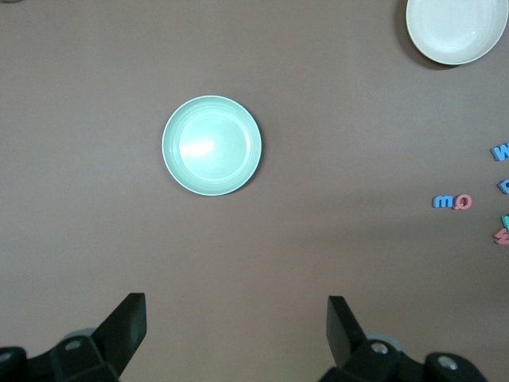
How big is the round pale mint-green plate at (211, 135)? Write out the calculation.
Physical size ≈ 19.8 cm
Opposite edges: (211, 95), (211, 195)
Apparent size = 195 - 95 = 100 px
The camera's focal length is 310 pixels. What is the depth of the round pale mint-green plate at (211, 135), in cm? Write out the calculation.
Distance = focal length · physical size / apparent size = 310 · 19.8 / 100 = 61.4 cm
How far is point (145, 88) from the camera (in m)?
0.631
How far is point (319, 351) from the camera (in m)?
0.683
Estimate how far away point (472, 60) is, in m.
0.605
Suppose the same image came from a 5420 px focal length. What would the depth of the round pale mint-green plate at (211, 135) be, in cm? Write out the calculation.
Distance = focal length · physical size / apparent size = 5420 · 19.8 / 100 = 1073.2 cm
